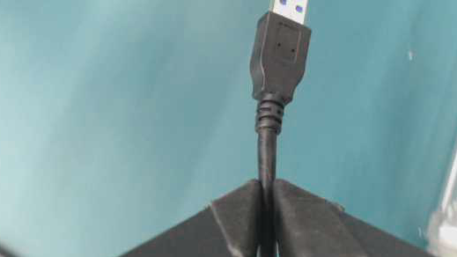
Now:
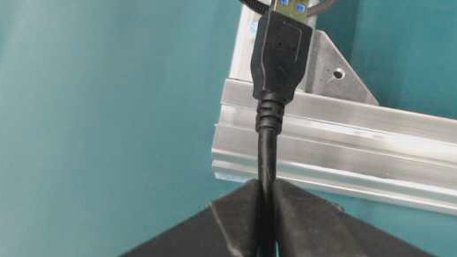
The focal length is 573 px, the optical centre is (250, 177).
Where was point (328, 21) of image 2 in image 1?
out of view
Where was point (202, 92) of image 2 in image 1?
[411, 200]
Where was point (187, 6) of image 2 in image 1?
[403, 102]
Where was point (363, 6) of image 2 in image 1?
out of view
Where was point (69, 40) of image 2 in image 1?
hidden
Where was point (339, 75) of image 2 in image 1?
out of view
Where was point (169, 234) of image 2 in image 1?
on the gripper
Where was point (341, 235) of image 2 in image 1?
on the gripper
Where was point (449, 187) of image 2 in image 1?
out of view
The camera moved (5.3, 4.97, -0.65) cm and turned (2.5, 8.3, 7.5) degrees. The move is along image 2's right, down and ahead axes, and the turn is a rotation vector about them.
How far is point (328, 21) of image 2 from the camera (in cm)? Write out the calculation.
Same point in image 1: out of view, so can't triangulate
Depth ≈ 25.8 cm
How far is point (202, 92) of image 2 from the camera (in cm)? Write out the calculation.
Same point in image 1: (411, 200)
Lens distortion: small
With the camera's turn undone = (411, 200) rotated by (-2.5, -8.3, -7.5) degrees = (328, 209)
Disparity in x = 328 - 202 = 126 px
Pixels from centre = 328 - 250 = 78 px
Depth = (focal length · move right - pixels from centre · move ahead) / disparity = (573 · 5.3 - 78 · (-0.65)) / 126 = (3036.9 - (-50.7)) / 126 = 3087.6 / 126 = 24.5 cm
